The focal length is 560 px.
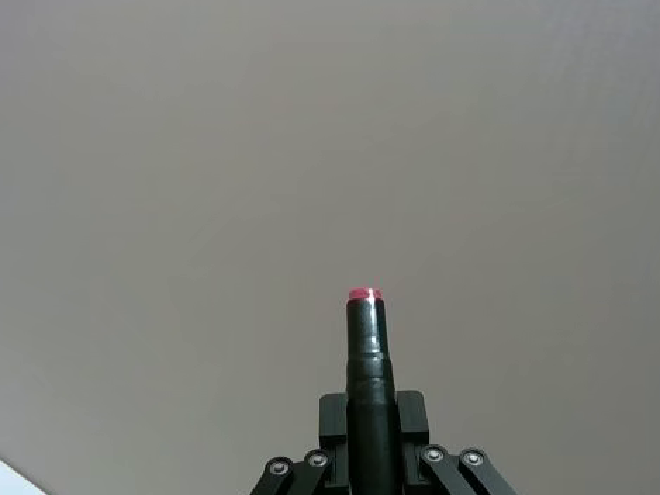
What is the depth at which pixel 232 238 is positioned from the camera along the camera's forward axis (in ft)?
1.171

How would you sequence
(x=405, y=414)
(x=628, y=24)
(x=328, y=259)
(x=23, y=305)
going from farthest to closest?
1. (x=23, y=305)
2. (x=328, y=259)
3. (x=628, y=24)
4. (x=405, y=414)

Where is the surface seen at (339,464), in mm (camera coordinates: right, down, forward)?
(3, 54, 137)

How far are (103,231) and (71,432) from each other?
0.150m

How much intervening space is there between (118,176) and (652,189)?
33.6 cm

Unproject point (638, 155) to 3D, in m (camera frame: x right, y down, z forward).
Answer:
(0.147, -0.044, 0.257)

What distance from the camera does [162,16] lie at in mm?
386

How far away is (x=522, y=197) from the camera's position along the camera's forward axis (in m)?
0.280

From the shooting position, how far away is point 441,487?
0.122m

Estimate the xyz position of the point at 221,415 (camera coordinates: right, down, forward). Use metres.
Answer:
(-0.069, 0.108, 0.356)

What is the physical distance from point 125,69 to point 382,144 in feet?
0.672

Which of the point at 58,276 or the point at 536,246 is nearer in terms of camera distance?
the point at 536,246

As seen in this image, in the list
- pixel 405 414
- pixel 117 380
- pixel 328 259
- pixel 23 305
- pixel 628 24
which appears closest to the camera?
pixel 405 414

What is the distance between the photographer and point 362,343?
155 mm

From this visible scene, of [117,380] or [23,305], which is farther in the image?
[23,305]

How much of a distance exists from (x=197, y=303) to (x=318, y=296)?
0.089 metres

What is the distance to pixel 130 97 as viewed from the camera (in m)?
0.397

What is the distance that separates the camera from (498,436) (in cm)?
28.1

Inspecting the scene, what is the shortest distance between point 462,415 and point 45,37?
407mm

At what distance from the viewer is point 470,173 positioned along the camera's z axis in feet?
0.959

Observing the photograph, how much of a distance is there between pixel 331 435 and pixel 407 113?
21.3cm

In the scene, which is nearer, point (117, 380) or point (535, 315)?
point (535, 315)

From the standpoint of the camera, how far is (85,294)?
1.348ft
